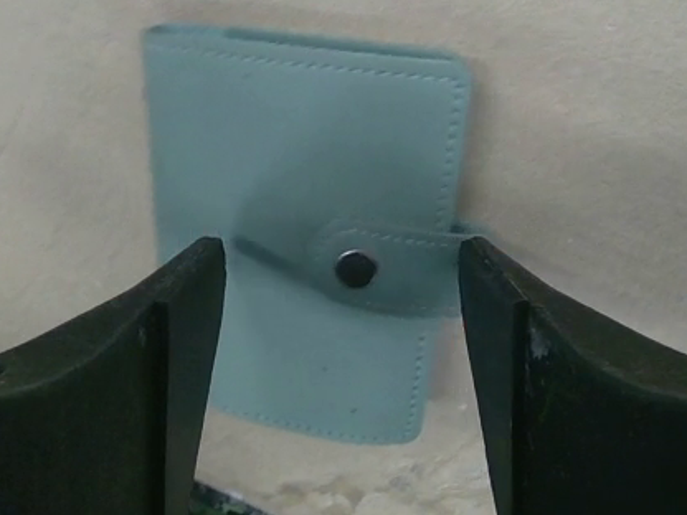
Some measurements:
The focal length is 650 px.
### Estimate the left/right move needed to align the gripper with the light blue bifold card holder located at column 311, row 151. (Unit: mm)
Around 7 mm left.

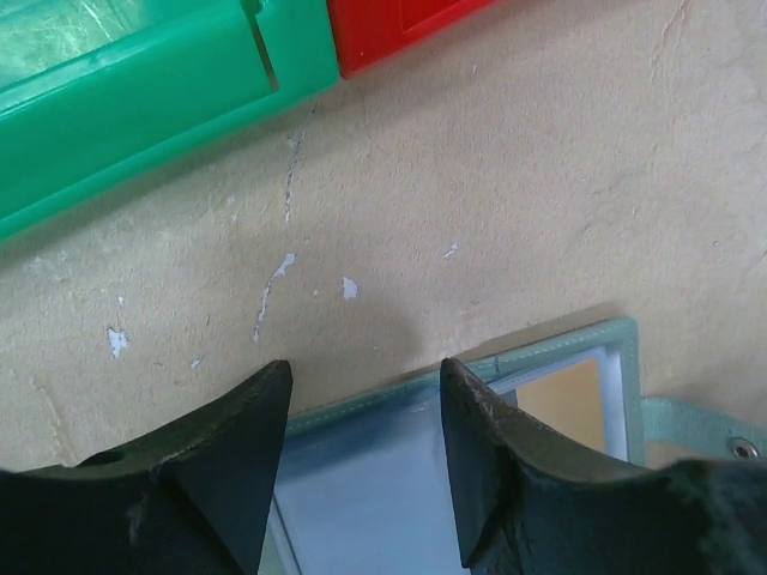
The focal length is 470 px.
### Estimate the left/right move needed to align the gripper with the green plastic bin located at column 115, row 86. (Unit: mm)
Around 44 mm left.

